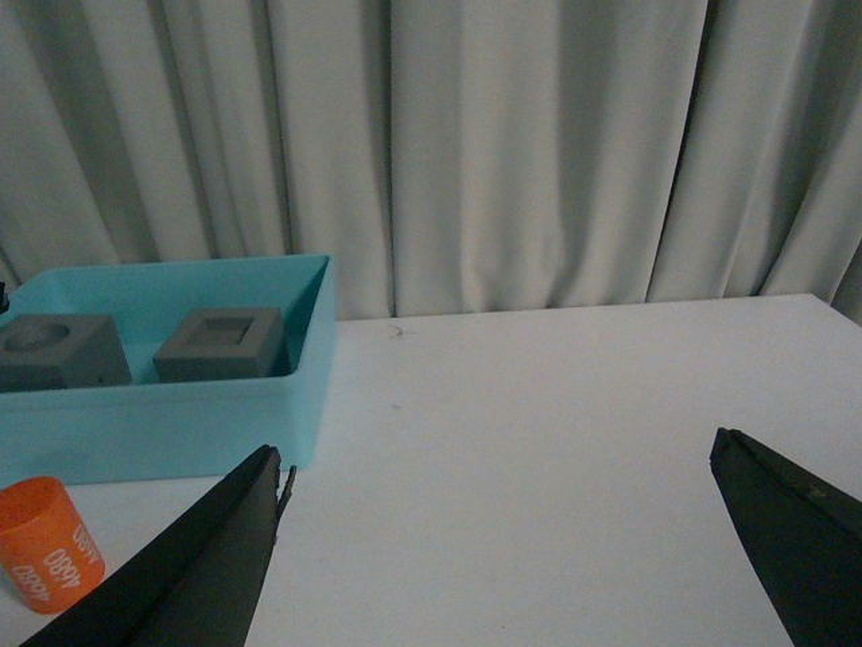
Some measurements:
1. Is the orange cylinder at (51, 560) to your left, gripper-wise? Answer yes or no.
yes
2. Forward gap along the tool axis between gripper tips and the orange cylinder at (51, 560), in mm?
Roughly 141 mm ahead of the tips.
